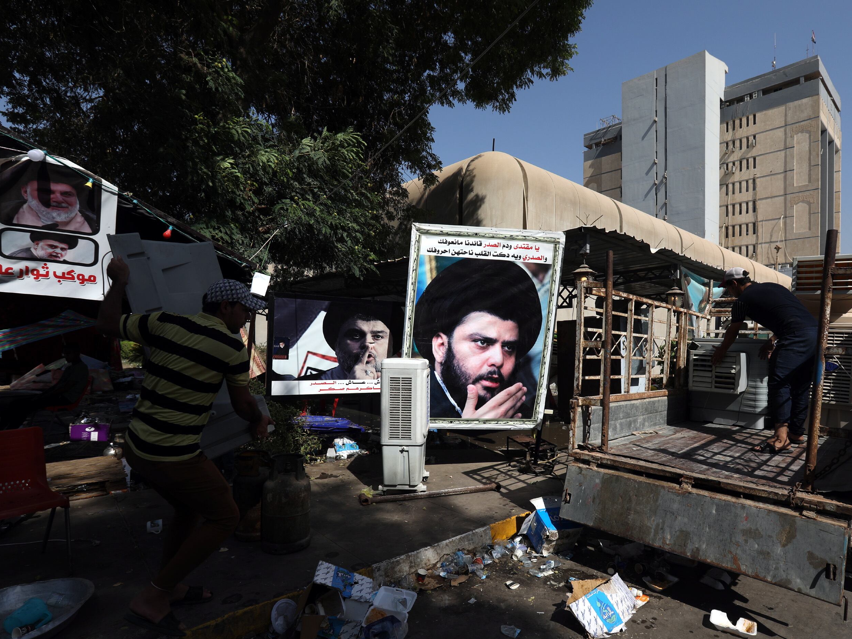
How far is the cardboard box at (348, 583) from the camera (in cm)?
308.2
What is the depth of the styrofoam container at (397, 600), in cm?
316.4
